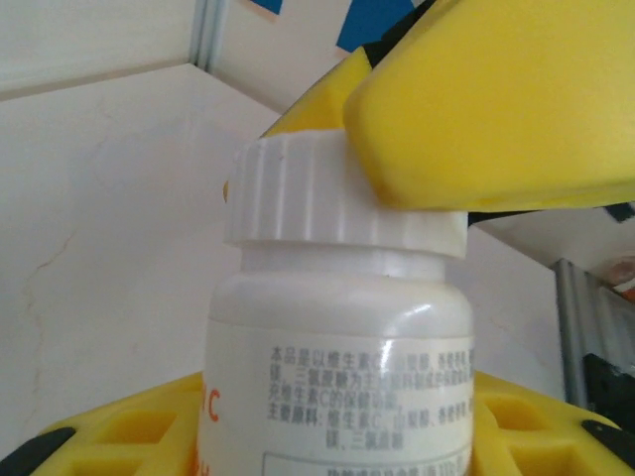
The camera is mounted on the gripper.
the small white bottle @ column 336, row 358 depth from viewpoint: 1.9 inches
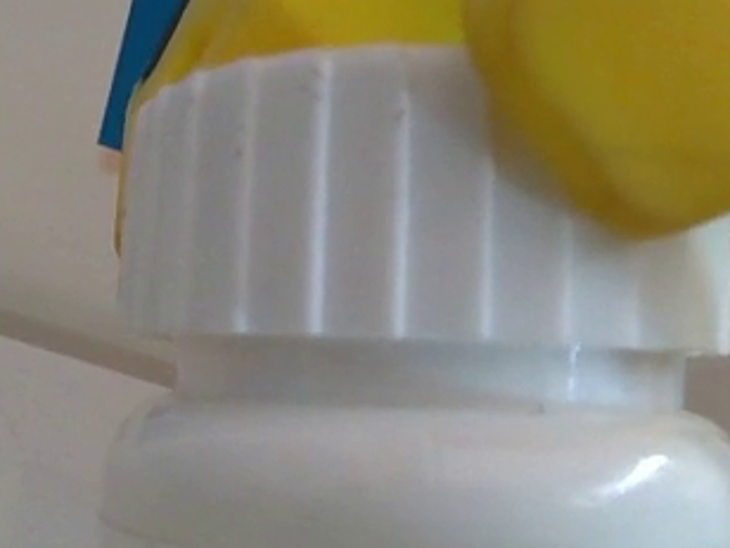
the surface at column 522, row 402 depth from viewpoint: 2.2 inches
